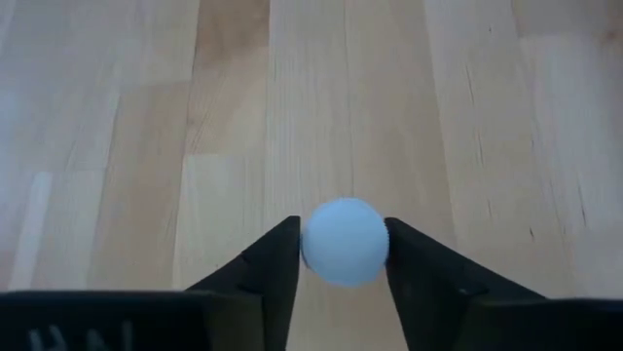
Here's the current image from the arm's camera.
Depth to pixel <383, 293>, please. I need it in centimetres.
Approximately 14.5 centimetres.
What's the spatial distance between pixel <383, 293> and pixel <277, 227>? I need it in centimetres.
Approximately 7.5 centimetres.
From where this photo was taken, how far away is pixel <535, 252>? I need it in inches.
I'd estimate 5.5 inches.
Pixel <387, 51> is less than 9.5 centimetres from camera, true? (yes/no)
No.
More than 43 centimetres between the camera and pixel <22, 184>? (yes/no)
No.
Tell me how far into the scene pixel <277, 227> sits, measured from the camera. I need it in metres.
It's roughly 0.096 metres from the lens.
